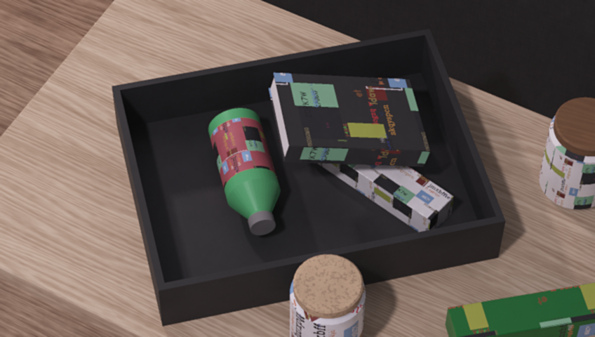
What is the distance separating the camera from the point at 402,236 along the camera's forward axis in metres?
1.789

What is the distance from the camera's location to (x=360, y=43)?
196.1 cm

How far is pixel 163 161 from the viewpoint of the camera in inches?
76.35

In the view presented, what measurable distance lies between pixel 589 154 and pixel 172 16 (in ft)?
1.949

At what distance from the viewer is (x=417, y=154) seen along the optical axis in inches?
72.83

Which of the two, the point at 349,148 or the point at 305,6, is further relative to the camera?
the point at 305,6

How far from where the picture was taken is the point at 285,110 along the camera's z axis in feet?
6.034

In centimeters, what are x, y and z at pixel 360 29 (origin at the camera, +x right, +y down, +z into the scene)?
(9.8, -21.4, 245.0)

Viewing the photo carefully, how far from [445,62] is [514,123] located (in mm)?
438

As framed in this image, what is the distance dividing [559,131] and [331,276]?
0.329m

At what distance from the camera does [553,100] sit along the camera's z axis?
2.348m

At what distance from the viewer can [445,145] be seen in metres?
1.958

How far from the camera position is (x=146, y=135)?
1964 mm

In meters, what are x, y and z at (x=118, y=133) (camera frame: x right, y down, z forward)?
(-0.220, -0.043, 1.964)

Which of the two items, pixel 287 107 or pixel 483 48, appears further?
pixel 483 48

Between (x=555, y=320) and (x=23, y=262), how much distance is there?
24.20 inches

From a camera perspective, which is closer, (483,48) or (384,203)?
(384,203)
